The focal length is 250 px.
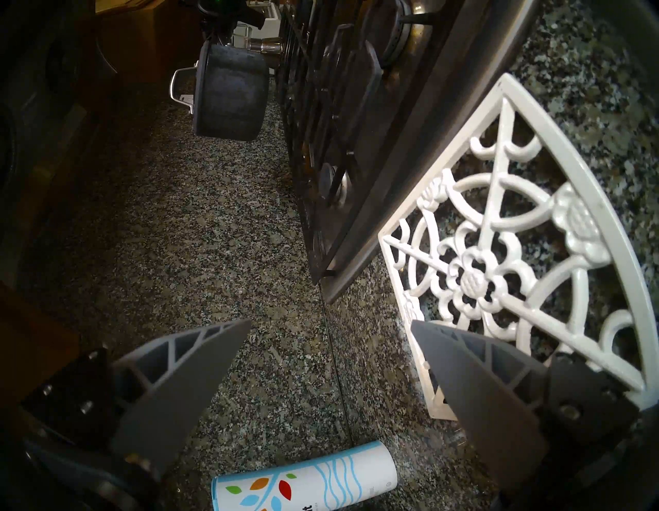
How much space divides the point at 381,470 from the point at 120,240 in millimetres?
604

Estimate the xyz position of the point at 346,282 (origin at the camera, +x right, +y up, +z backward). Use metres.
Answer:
(0.028, -0.040, -0.384)

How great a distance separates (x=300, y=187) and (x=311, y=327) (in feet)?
0.955

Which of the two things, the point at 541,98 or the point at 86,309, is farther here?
the point at 86,309

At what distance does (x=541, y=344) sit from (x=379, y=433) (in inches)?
10.55

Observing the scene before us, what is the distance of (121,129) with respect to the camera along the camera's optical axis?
2.019 feet

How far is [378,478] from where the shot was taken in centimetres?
25.6

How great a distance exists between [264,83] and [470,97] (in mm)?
318

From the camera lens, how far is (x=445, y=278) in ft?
0.579

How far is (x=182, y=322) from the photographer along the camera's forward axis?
0.423 metres

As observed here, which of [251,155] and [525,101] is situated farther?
[251,155]

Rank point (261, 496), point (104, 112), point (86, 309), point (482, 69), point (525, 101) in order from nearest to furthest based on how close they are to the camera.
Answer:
point (525, 101)
point (482, 69)
point (261, 496)
point (86, 309)
point (104, 112)

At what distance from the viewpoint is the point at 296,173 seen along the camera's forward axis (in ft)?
1.855

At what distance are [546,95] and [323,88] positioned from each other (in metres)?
0.337

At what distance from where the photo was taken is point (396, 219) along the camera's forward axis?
0.219 meters

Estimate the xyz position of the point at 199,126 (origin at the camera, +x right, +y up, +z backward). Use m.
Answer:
(-0.200, 0.201, -0.359)

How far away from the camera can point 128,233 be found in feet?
1.559

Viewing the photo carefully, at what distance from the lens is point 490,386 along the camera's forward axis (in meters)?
0.066

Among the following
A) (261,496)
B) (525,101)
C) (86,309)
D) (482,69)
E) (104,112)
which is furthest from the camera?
(104,112)

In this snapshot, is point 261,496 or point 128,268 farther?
point 128,268

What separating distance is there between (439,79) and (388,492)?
448 millimetres

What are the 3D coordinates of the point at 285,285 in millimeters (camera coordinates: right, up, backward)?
(-88, -60, -511)

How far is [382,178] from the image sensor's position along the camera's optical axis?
221 mm
